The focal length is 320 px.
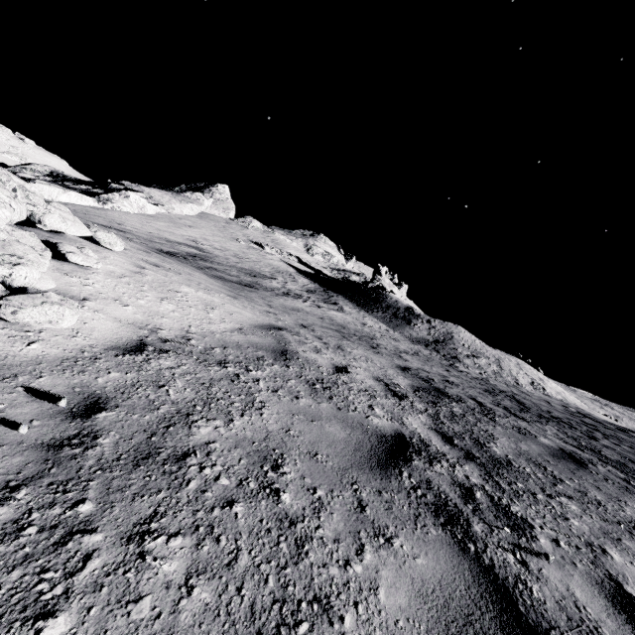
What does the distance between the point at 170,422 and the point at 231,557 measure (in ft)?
4.01

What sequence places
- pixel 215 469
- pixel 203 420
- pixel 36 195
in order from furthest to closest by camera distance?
pixel 36 195, pixel 203 420, pixel 215 469

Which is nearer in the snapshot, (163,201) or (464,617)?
(464,617)

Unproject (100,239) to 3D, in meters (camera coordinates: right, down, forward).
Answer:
(-3.88, -1.39, 5.68)

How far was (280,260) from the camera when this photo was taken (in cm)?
3869

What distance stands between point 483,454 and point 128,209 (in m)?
30.8

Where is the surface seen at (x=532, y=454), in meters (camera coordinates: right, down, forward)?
(3.27, 2.09, 4.83)

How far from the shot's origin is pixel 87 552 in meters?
1.42

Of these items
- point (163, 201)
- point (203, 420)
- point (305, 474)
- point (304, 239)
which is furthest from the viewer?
point (304, 239)

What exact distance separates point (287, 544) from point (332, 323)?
12818mm

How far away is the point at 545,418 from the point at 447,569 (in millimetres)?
9211

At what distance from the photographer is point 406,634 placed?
5.03 ft

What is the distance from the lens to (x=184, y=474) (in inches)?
80.3

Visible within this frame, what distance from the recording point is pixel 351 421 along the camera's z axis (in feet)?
11.9

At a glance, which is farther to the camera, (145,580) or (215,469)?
(215,469)

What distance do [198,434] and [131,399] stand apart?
0.68 meters

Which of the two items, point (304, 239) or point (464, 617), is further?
point (304, 239)

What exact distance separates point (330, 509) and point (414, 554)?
58cm

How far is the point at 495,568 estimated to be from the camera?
215 centimetres

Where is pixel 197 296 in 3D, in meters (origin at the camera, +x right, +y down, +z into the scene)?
(-2.31, -0.41, 6.12)

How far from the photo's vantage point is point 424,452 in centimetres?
354

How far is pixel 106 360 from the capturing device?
10.2ft

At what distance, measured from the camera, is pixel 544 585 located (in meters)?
2.14
